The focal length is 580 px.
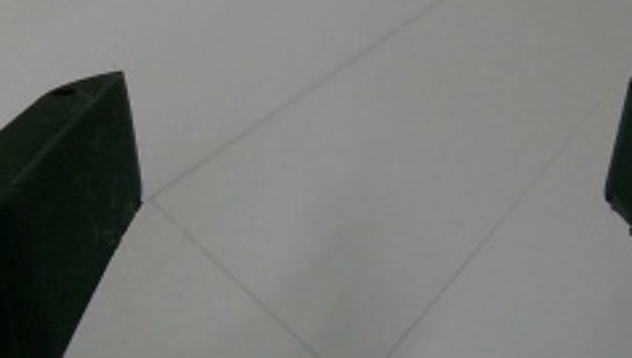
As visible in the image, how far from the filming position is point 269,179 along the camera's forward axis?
20.7cm

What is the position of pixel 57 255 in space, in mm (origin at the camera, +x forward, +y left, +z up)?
(76, 34, -10)

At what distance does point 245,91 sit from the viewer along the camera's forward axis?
23.4 cm

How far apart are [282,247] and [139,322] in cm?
4.9

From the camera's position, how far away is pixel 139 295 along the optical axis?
0.178 meters

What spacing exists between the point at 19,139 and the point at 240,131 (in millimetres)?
144

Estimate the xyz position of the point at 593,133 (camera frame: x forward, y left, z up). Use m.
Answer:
(0.240, -0.118, 0.019)

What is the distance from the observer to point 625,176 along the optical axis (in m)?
0.092

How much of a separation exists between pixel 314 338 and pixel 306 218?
0.138 feet

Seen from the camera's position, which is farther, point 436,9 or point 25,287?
point 436,9

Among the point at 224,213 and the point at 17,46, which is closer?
the point at 224,213

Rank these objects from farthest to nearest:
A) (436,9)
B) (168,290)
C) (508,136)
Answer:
(436,9)
(508,136)
(168,290)

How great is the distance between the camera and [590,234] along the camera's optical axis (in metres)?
0.207

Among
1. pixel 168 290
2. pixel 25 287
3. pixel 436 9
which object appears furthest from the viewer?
pixel 436 9

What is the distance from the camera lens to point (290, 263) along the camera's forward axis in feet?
0.617

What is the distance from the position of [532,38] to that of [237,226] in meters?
0.177

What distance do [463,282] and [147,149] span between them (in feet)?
0.396

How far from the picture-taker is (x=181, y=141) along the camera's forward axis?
215mm

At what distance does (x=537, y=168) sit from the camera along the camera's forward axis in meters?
0.224

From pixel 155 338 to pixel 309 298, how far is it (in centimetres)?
4.7

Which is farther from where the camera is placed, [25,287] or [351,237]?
[351,237]

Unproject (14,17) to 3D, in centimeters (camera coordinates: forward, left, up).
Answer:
(24.9, 13.0, 7.0)

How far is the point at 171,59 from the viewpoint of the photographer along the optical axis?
241 mm
